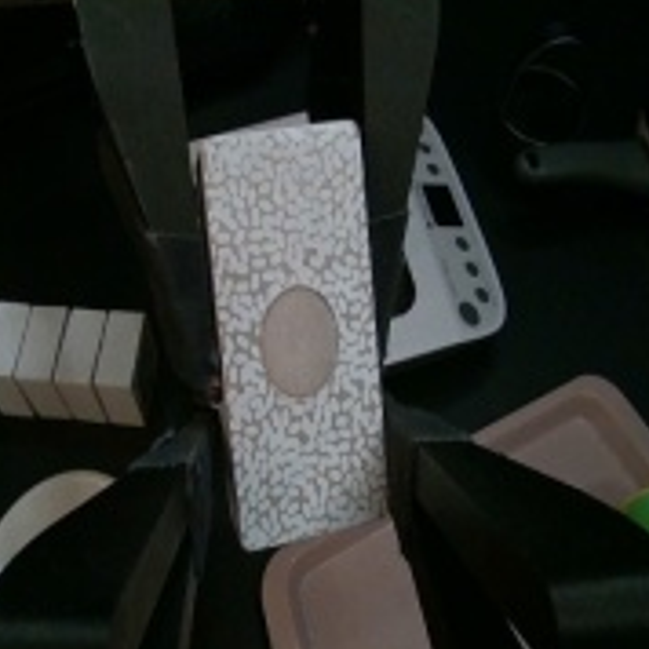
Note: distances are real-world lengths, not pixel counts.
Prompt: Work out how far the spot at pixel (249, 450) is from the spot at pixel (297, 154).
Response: 4.6 centimeters

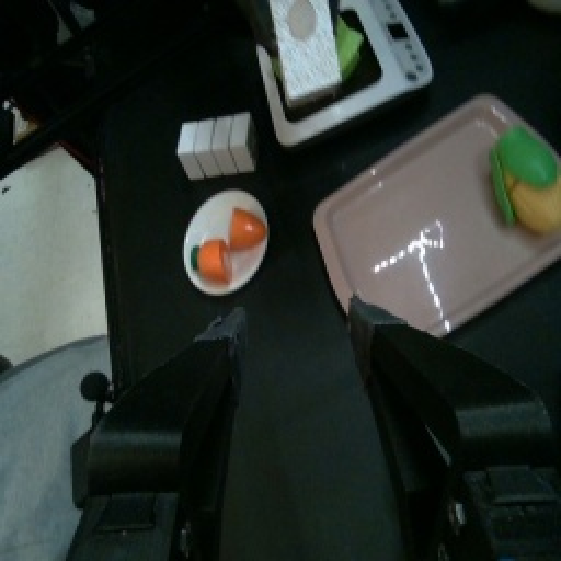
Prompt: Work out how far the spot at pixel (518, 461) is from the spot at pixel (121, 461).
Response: 6.8 centimeters

